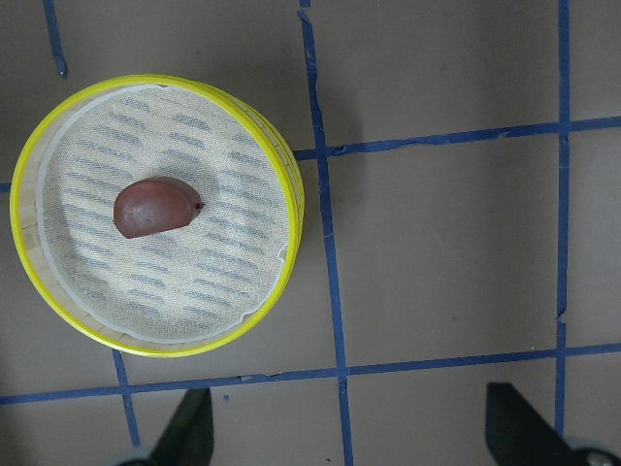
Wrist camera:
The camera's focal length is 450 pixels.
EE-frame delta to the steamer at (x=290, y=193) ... left by 3 centimetres / up by 7 centimetres / forward by 18 centimetres
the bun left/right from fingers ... left by 13 centimetres
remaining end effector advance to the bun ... 20 centimetres
